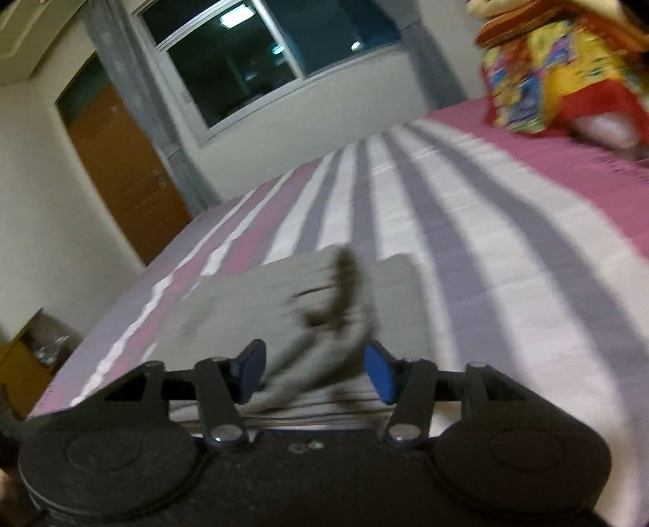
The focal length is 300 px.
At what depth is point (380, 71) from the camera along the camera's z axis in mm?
1549

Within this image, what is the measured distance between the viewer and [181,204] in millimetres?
2085

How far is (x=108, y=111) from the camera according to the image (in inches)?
65.47

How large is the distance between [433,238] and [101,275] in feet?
8.495

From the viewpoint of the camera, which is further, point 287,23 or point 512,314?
point 287,23

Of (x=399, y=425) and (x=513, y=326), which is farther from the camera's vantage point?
(x=513, y=326)

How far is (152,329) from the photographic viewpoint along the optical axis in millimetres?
510

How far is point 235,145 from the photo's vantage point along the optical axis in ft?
6.126

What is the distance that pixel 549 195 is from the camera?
0.917ft

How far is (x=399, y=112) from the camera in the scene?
1.672 meters

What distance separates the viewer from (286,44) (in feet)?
5.023

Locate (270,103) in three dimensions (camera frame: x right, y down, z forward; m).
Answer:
(-0.313, -1.140, 1.723)

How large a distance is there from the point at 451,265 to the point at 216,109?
2.092m

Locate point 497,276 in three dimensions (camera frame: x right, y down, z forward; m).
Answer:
(0.158, 0.000, 0.232)

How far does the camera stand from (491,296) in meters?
0.218

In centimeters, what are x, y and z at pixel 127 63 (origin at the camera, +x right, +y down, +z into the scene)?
(-134.5, -150.1, 137.1)

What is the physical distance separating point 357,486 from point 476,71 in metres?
2.183

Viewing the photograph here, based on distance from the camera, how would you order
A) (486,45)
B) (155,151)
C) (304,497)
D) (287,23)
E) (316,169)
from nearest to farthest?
1. (304,497)
2. (486,45)
3. (316,169)
4. (287,23)
5. (155,151)

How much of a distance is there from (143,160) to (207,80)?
77.6 centimetres

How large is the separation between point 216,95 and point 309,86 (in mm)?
667

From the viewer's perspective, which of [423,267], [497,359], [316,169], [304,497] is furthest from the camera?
[316,169]

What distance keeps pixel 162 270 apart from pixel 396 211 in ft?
2.508
